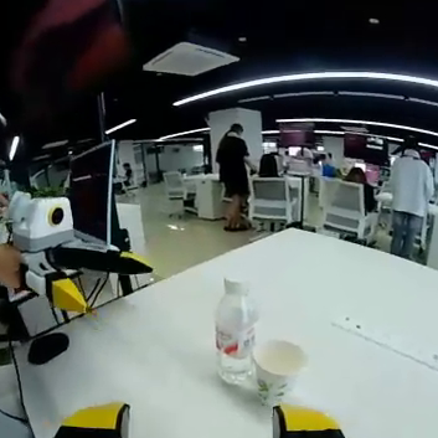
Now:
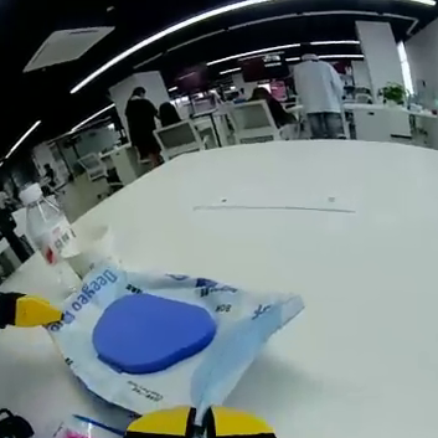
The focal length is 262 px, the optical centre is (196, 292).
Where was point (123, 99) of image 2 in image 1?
[219, 129]
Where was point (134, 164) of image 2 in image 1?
[215, 197]
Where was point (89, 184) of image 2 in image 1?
[164, 199]
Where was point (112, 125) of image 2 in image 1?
[199, 148]
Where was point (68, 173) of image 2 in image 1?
[144, 178]
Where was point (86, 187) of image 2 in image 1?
[158, 200]
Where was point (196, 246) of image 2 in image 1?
[343, 374]
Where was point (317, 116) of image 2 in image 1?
[402, 214]
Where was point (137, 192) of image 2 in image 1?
[259, 265]
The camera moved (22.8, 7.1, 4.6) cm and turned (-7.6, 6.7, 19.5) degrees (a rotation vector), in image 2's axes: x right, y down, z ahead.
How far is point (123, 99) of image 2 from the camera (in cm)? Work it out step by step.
Match in image 1: (219, 129)
Lens distortion: too large to triangulate
Depth ≈ 435.4 cm
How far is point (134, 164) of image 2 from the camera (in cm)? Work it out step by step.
Match in image 1: (215, 197)
Lens distortion: too large to triangulate
Depth ≈ 388.6 cm
